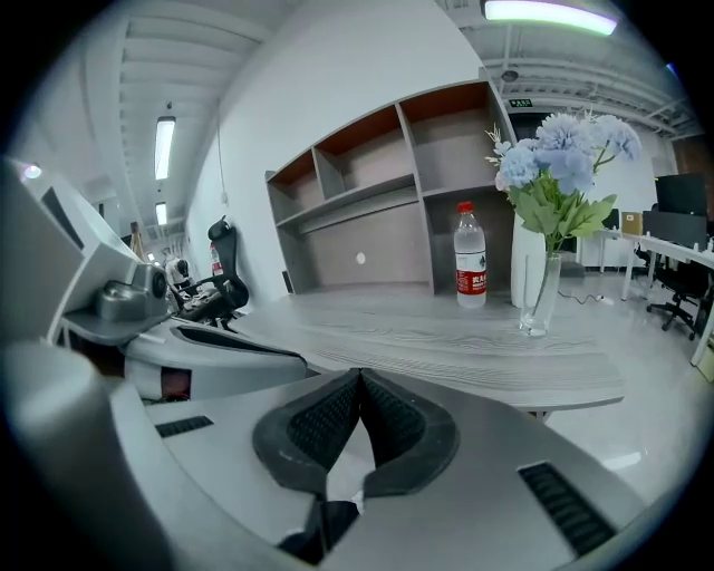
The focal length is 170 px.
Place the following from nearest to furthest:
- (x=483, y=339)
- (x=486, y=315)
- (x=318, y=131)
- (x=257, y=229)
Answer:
1. (x=483, y=339)
2. (x=486, y=315)
3. (x=318, y=131)
4. (x=257, y=229)

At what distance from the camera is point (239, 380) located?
0.216ft

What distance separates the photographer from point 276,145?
0.750 meters

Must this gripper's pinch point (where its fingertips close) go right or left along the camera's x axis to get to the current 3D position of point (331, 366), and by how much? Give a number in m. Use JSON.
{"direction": "left", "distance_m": 0.039}

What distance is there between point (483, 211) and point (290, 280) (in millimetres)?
800

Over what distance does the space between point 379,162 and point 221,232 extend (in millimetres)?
1584

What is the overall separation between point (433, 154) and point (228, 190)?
1692 millimetres

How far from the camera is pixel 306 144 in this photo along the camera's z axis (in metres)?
0.654

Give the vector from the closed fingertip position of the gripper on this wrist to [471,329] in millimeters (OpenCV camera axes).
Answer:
(211, 26, 164)

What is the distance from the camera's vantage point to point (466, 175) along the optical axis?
0.398m

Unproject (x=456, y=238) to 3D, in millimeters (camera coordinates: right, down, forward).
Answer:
(205, -102, 320)

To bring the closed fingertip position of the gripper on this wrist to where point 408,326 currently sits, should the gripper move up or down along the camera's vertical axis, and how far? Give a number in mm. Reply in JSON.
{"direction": "down", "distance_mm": 29}

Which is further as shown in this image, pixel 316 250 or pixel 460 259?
pixel 316 250

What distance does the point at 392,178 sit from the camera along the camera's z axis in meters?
0.402

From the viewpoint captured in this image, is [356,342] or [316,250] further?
[316,250]

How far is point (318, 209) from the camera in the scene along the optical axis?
575 millimetres

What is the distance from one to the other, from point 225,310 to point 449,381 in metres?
1.516

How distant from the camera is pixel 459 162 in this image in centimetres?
39.4

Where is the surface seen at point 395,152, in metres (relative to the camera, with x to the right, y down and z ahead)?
(0.121, -0.455, 0.478)

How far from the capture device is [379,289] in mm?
603

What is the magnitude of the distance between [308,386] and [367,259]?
62.5 centimetres

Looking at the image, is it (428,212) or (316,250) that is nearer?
(428,212)

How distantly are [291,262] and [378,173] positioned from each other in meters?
0.536

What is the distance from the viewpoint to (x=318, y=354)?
0.304 meters

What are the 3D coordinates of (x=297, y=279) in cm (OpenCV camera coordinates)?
(-30.1, -3.3, 78.3)

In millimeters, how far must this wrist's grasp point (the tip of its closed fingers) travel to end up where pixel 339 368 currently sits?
170

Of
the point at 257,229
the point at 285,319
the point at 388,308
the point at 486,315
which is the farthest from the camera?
the point at 257,229
